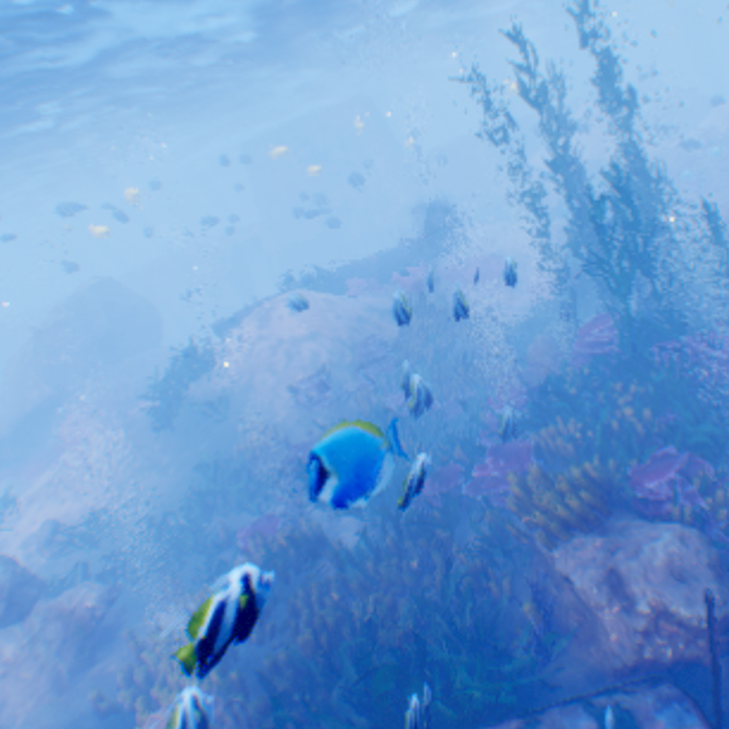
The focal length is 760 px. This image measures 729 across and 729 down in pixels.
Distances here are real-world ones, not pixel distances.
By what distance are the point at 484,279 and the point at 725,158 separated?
37.8 ft

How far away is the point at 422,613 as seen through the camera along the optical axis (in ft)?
35.4

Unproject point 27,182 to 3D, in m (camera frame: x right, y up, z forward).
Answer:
(-20.40, 11.52, 48.12)

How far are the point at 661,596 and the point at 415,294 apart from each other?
19105 millimetres

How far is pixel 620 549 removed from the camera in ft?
30.4

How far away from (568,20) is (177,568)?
52.7m

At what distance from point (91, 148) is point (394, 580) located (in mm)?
37533

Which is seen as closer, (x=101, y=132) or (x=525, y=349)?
(x=525, y=349)

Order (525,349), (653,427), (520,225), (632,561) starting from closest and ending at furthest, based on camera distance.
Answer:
1. (632,561)
2. (653,427)
3. (525,349)
4. (520,225)

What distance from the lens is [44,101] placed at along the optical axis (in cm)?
2837

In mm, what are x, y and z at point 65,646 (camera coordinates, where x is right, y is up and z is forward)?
(-4841, -4537, 14099)

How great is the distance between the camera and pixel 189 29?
24.6m

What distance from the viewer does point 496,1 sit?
3699 cm

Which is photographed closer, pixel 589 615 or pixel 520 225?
pixel 589 615

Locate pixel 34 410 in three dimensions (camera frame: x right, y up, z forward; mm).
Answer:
(-12259, -1472, 30937)

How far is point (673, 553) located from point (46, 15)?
19.1 metres

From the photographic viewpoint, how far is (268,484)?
1792 cm

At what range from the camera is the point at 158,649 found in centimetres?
1314

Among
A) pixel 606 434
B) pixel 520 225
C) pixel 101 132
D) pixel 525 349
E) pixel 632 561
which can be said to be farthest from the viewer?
pixel 101 132

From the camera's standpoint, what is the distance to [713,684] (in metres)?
7.32

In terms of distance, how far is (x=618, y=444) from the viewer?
1119cm

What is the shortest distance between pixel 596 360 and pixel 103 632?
33.2 ft

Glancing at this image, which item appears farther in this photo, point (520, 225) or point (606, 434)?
point (520, 225)
